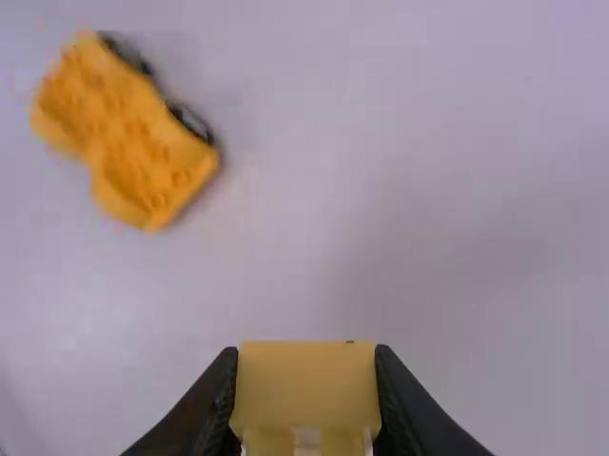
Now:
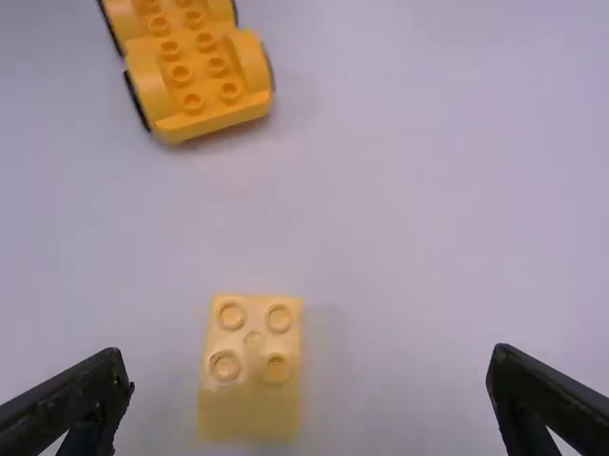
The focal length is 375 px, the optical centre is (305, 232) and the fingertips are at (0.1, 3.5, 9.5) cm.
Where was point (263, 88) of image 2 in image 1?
[201, 157]
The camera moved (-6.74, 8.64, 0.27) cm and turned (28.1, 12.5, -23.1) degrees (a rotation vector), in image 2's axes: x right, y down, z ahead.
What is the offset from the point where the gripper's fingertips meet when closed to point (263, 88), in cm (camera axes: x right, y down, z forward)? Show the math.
In image 1: (201, 157)
Lens distortion: small
With the camera's turn undone = (201, 157) rotated by (-28.1, -12.5, 23.1) degrees = (111, 286)
Parallax in y = 286 − 88 = 198 px
Pixels from centre = 286 − 232 = 54 px
Depth = (focal length × move down − pixels from centre × move ahead) / parallax = (375 × 8.64 − 54 × 0.27) / 198 = (3240 − 14.58) / 198 = 3225.42 / 198 = 16.3 cm
Right of the camera = (x − centre x) × depth / focal length = (263 − 305) × 16.3 / 375 = -1.8 cm
Down from the camera = (y − centre y) × depth / focal length = (88 − 232) × 16.3 / 375 = -6.3 cm
Offset = (right, down, depth) − fingertips = (-1.8, -6.3, 16.3) − (0.1, 3.5, 9.5) = (-1.9, -9.8, 6.8) cm
Between the fingers? no
